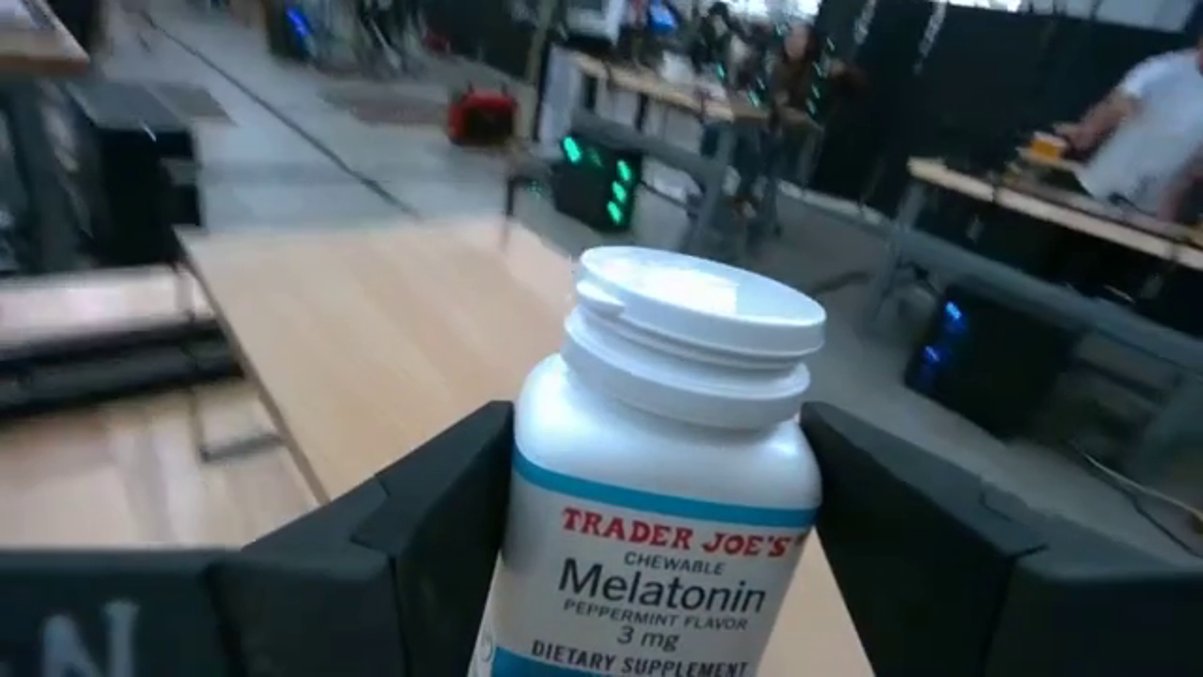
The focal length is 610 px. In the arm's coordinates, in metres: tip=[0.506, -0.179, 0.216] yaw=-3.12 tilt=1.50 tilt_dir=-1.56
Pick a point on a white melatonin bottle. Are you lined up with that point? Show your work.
White melatonin bottle: pixel (662, 489)
Going straight down, the gripper lands at: (659, 442)
Offset right in the picture ≈ -0.003 m
Offset up in the picture ≈ -0.023 m
Picture right, in the arm's axes = (cos(yaw), sin(yaw)) = (cos(-3.12), sin(-3.12)) = (-1.000, -0.022)
Picture up, in the arm's axes = (-sin(yaw), cos(yaw)) = (0.022, -1.000)
Move = offset right × picture right + offset up × picture up = -0.003 × (-1.000, -0.022) + (-0.023) × (0.022, -1.000) = (0.002, 0.023) m
Target = tip + move = (0.506, -0.179) + (0.002, 0.023) = (0.508, -0.156) m
Distance to move = √(0.002² + 0.023²) = 0.023 m
Lined up (within 0.02 m)? 0.023 ≥ 0.02, so no
